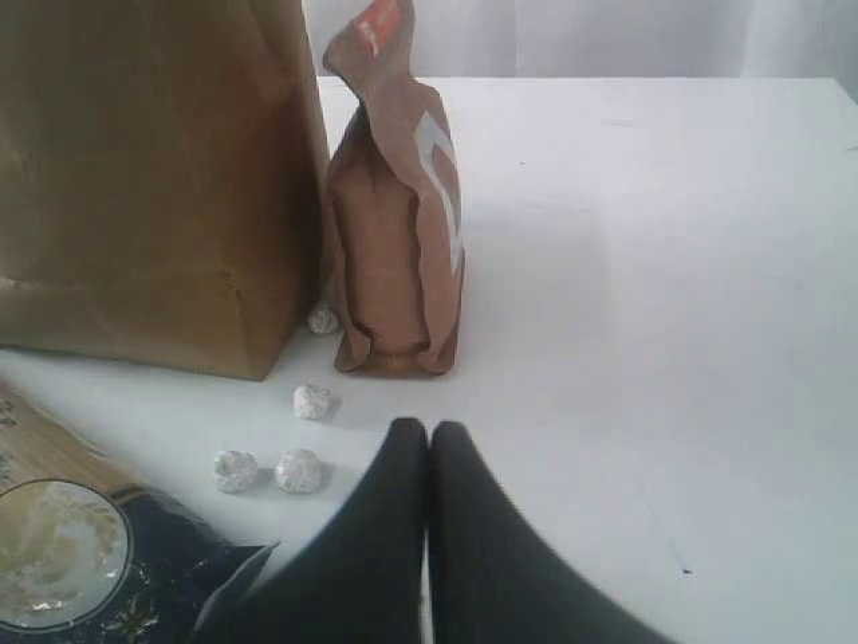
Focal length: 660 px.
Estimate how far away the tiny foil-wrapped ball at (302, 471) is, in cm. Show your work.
Physical size ≈ 2.2 cm
Opposite edges: (275, 471), (322, 471)
Size in the image = 322 - 275 = 47 px
Distance = focal length · physical size / size in the image = 660 · 2.2 / 47 = 30.9 cm
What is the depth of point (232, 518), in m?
0.308
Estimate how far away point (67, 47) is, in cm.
25.9
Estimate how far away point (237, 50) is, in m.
0.294
